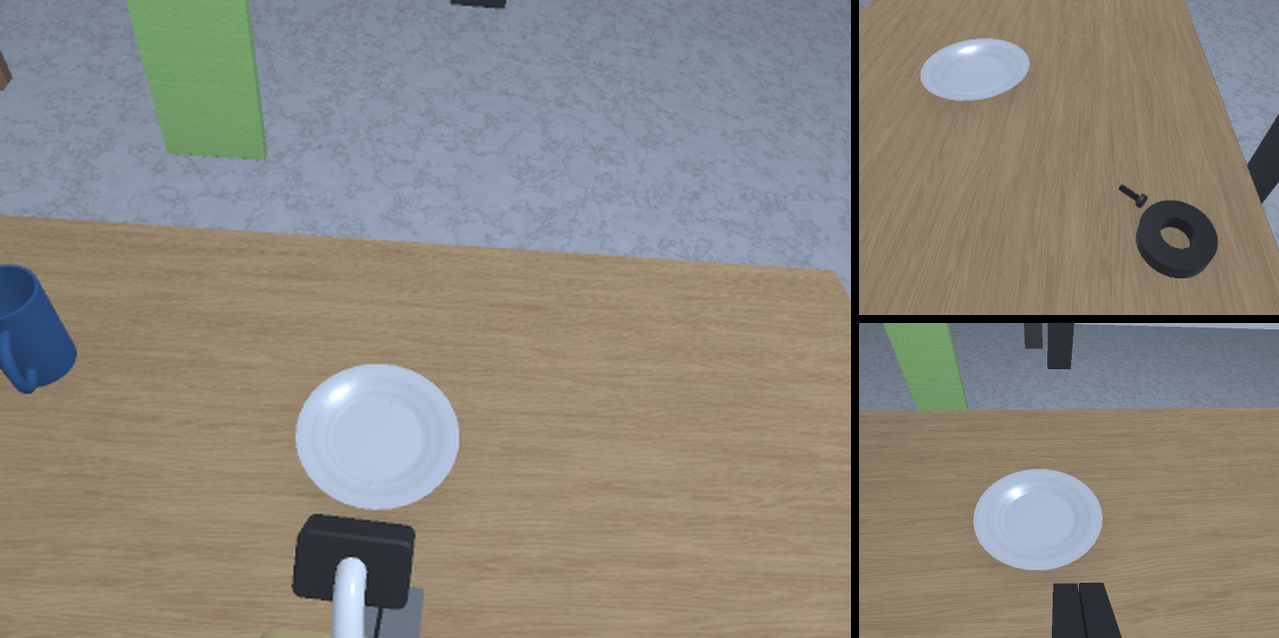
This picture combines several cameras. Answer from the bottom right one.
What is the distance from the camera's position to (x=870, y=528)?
29.4cm

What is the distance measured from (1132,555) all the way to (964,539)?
20.2cm

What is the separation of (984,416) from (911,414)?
136 mm

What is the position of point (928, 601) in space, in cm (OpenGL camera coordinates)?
(-14.2, -12.1, -23.9)

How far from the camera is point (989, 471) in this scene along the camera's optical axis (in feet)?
1.250

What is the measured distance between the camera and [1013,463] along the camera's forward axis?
400 mm

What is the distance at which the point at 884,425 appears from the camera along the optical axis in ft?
1.464

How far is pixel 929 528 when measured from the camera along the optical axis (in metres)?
0.300

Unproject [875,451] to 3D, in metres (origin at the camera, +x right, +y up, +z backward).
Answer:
(-0.309, 0.046, -0.396)

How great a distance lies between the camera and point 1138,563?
0.946 feet

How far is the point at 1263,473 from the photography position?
0.426 m

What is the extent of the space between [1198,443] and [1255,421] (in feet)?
0.565

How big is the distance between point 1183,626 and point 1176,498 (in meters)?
0.177

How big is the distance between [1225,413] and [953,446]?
21.76 inches

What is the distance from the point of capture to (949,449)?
1.348 feet

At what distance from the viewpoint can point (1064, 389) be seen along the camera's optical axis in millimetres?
2554

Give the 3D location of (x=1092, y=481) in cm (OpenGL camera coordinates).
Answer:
(3.4, -0.3, -38.2)
